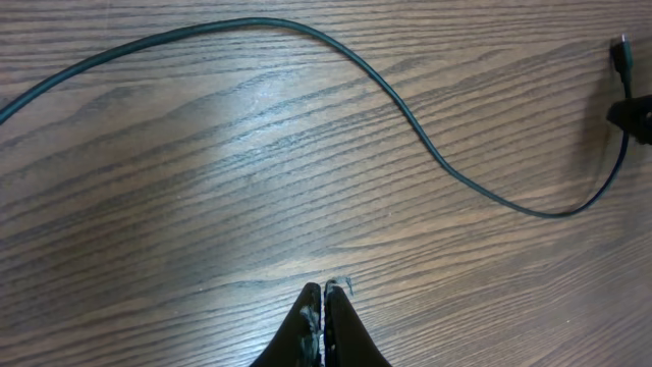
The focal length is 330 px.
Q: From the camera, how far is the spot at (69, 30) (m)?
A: 0.166
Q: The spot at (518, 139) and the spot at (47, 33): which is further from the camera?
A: spot at (518, 139)
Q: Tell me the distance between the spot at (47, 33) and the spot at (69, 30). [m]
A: 0.010
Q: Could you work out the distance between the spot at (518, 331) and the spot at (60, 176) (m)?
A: 0.371
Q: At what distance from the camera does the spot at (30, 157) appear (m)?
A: 0.168
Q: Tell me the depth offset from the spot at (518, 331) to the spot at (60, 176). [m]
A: -0.130
